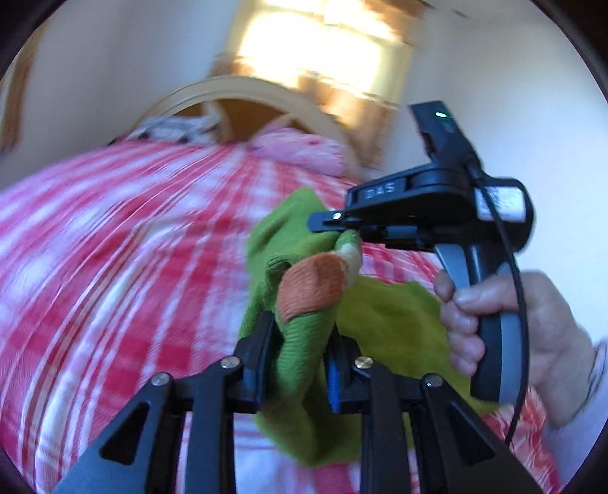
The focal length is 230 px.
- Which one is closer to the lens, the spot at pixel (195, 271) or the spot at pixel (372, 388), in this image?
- The spot at pixel (372, 388)
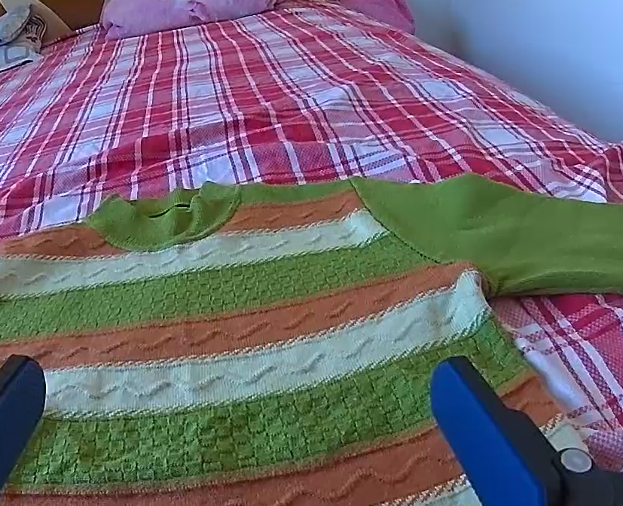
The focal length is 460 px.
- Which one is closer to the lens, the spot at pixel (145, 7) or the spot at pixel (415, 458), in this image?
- The spot at pixel (415, 458)
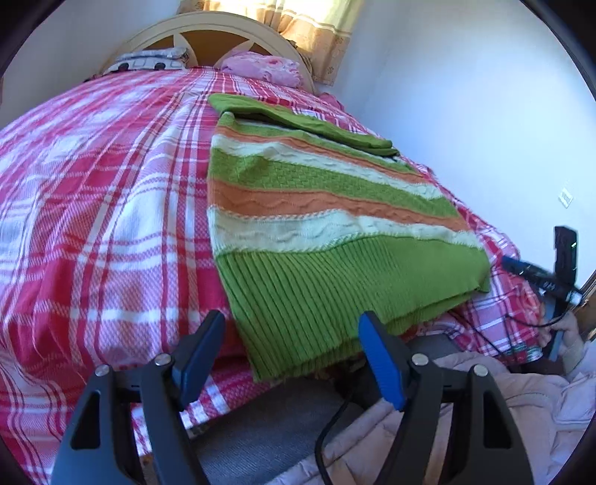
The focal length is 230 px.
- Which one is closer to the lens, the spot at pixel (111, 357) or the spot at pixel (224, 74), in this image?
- The spot at pixel (111, 357)
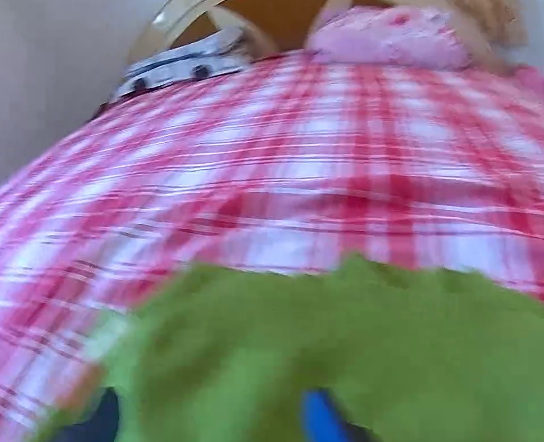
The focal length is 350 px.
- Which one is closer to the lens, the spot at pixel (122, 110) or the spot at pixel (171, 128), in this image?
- The spot at pixel (171, 128)
